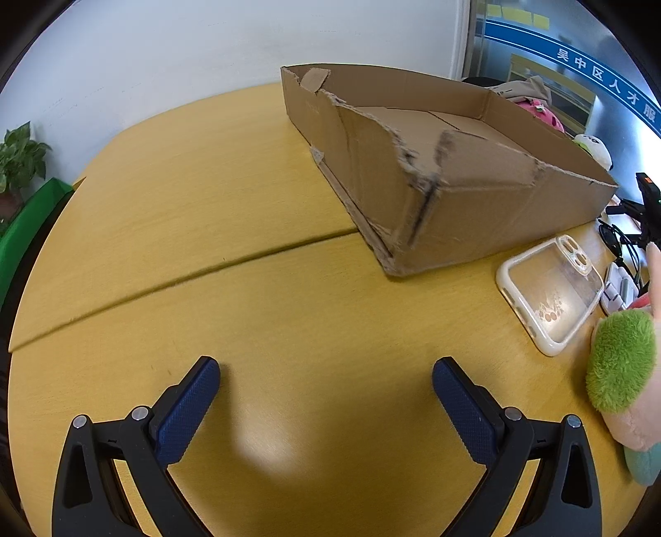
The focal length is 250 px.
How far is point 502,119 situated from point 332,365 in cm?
58.4

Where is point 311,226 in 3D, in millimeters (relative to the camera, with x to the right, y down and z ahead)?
(-11, -40, 170)

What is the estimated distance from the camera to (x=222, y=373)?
11.2cm

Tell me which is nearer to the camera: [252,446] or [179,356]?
[252,446]

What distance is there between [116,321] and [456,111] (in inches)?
23.99

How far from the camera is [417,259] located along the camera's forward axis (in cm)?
12.3

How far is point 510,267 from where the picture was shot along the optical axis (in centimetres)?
14.5

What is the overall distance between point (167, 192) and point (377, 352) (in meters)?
0.244

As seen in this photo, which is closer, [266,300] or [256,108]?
[266,300]

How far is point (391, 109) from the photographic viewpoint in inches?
13.52

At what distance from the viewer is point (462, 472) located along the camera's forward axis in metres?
0.080

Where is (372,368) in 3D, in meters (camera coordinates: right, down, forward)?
(0.021, 0.040, 0.114)

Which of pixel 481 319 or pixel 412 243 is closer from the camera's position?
pixel 412 243

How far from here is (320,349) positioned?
0.394 ft

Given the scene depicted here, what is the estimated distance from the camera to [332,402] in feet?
0.345

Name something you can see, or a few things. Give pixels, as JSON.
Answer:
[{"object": "shallow torn cardboard box", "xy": [475, 207]}, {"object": "clear phone case", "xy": [552, 293]}, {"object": "green cap", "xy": [624, 368]}, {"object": "white plush", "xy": [595, 149]}]

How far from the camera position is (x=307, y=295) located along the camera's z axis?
0.455 ft
